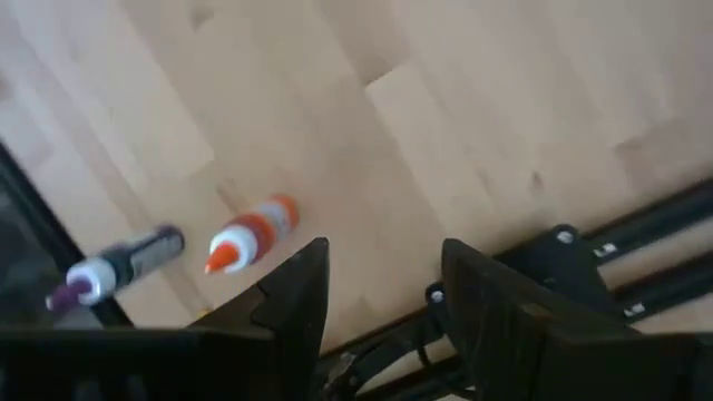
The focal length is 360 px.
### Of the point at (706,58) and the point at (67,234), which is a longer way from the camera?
point at (67,234)

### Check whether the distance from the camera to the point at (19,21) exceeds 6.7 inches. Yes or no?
yes

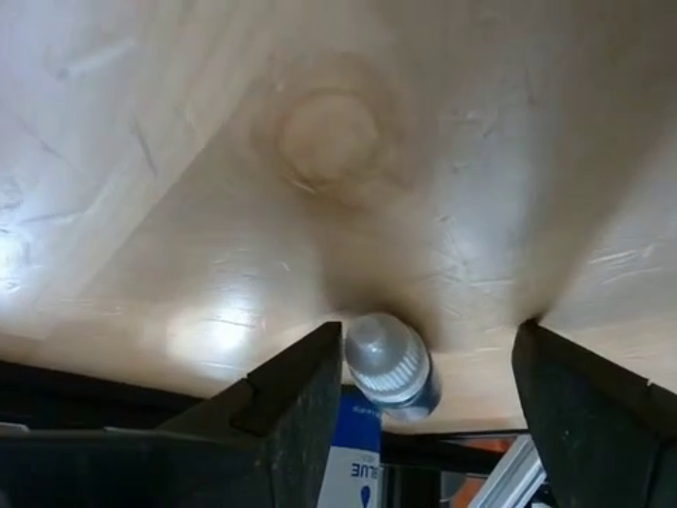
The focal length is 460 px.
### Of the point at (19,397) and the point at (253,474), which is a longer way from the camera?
point at (19,397)

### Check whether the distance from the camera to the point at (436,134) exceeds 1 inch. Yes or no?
yes

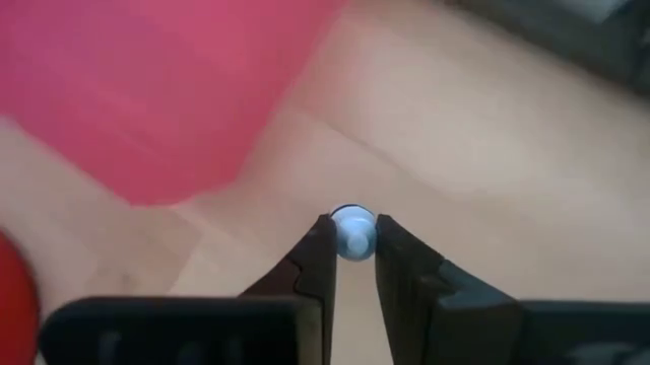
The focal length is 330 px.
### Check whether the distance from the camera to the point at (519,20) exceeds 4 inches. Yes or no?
yes

